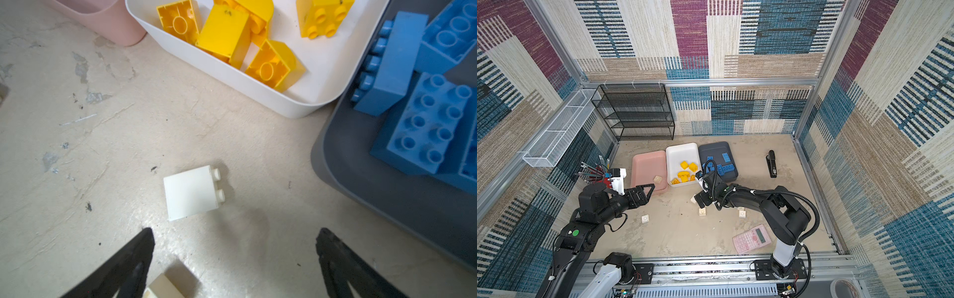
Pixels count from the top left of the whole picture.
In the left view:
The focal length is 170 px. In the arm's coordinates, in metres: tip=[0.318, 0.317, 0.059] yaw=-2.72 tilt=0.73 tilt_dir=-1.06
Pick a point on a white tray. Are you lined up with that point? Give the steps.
White tray: at (257, 90)
Where the gripper would land if lowered straight down: (238, 228)
Error right in the image ~ 0.017 m
Error up in the image ~ 0.095 m
Image right, in the arm's axes = (cos(yaw), sin(yaw)) = (cos(-2.72), sin(-2.72)) = (-0.912, -0.409)
Image up, in the arm's axes = (-sin(yaw), cos(yaw)) = (0.409, -0.912)
Move = error right * image right + error up * image up = 0.017 * (-0.912, -0.409) + 0.095 * (0.409, -0.912) = (0.023, -0.094) m
New position = tip + move = (0.318, 0.317) + (0.023, -0.094) = (0.341, 0.223) m
Distance to move = sqrt(0.023**2 + (-0.094)**2) = 0.097 m
Lined up (within 0.02 m)? 0.097 >= 0.02, so no
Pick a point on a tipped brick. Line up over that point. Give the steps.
Tipped brick: at (192, 191)
Where the gripper would land if lowered straight down: (238, 228)
Error right in the image ~ -0.034 m
Error up in the image ~ 0.027 m
Image right, in the arm's axes = (cos(yaw), sin(yaw)) = (cos(-2.72), sin(-2.72)) = (-0.912, -0.409)
Image up, in the arm's axes = (-sin(yaw), cos(yaw)) = (0.409, -0.912)
Move = error right * image right + error up * image up = -0.034 * (-0.912, -0.409) + 0.027 * (0.409, -0.912) = (0.042, -0.011) m
New position = tip + move = (0.318, 0.317) + (0.042, -0.011) = (0.360, 0.306) m
Distance to move = sqrt(0.042**2 + (-0.011)**2) = 0.043 m
Already lined up (within 0.02 m)? 0.043 >= 0.02, so no
